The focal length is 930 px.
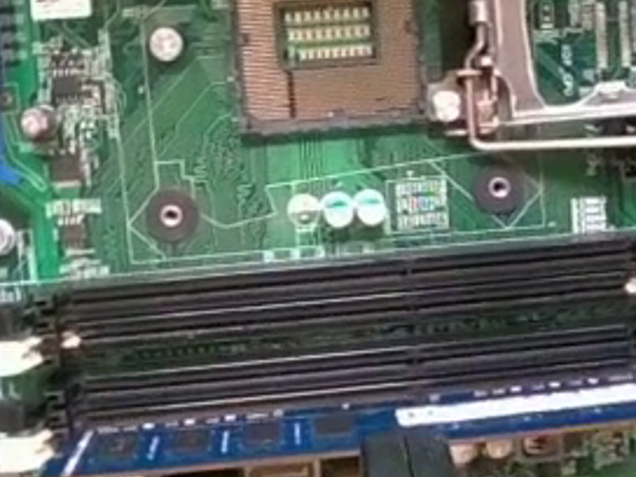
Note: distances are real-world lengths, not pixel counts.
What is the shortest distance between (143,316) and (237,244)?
26 mm

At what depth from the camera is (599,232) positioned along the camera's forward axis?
0.706ft

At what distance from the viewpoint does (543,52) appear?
209 millimetres

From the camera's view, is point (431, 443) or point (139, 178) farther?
point (139, 178)

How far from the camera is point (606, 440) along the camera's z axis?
22.3cm

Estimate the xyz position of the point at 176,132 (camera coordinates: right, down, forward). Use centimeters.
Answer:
(-3.2, -2.4, 20.8)

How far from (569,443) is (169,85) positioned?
12.6 cm

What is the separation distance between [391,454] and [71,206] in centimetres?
9.4

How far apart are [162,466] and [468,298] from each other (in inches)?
3.01

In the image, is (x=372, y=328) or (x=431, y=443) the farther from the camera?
(x=372, y=328)

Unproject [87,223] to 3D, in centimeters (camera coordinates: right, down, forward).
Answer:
(-5.2, -0.4, 20.9)

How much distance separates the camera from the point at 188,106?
207 mm

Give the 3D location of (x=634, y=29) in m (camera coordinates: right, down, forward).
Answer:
(0.073, -0.048, 0.209)

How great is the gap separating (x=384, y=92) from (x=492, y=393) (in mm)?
72

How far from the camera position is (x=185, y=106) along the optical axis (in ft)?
0.680

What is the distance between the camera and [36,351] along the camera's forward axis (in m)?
0.198

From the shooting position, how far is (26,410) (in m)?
0.198

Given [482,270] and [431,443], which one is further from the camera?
[482,270]

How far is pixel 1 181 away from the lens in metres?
0.206

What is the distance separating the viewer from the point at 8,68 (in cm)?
20.4

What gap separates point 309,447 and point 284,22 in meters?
0.092
